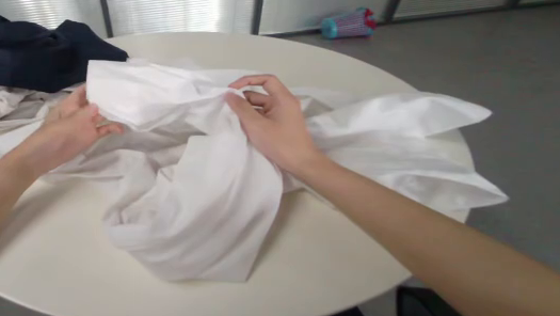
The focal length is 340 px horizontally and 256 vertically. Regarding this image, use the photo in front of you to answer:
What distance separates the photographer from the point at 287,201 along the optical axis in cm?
41.2

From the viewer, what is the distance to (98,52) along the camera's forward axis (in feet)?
1.72

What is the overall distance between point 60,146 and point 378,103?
0.37 metres

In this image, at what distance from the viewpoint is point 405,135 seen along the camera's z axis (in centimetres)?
53.8

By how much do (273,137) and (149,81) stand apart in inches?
5.66

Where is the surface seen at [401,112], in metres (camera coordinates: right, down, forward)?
(0.141, -0.080, 0.506)

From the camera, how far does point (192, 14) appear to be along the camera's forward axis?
605.6 centimetres

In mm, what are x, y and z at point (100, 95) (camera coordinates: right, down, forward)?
(-176, -78, 312)

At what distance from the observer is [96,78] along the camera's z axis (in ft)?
1.01

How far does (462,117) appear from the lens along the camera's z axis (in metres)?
0.49

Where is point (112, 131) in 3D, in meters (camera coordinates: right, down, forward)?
(-0.189, -0.032, 0.374)

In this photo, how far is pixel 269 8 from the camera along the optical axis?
2.70 meters

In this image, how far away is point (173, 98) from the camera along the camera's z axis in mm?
340

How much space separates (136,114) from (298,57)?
472 mm

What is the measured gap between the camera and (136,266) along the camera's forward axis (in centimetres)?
31.0
